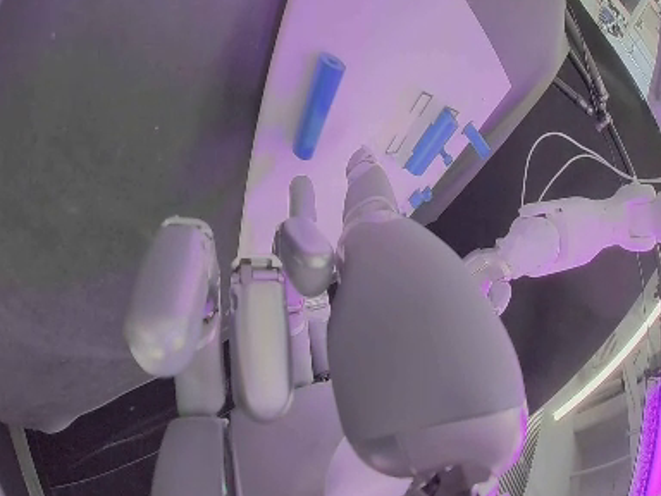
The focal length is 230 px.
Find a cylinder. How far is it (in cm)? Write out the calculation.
Location: (317, 107)
Opposite edges: (300, 156), (333, 57)
Size in the image = sqrt((333 - 300)**2 + (156 - 57)**2) = 104 px
Real size ~ 4.8 cm
Distance = focal length * real size / size in the image = 230 * 4.8 / 104 = 10.6 cm
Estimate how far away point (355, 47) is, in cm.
11.1
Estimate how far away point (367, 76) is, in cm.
13.2
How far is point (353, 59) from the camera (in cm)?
11.7
